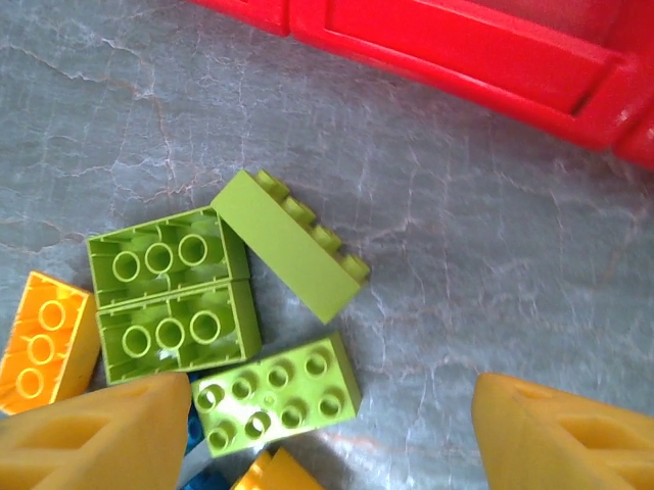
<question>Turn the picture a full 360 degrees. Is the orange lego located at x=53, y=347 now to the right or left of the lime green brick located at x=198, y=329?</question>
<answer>Left</answer>
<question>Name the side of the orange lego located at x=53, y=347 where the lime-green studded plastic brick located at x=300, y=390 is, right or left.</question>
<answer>Right</answer>
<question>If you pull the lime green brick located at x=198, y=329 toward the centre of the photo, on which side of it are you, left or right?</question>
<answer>Right</answer>
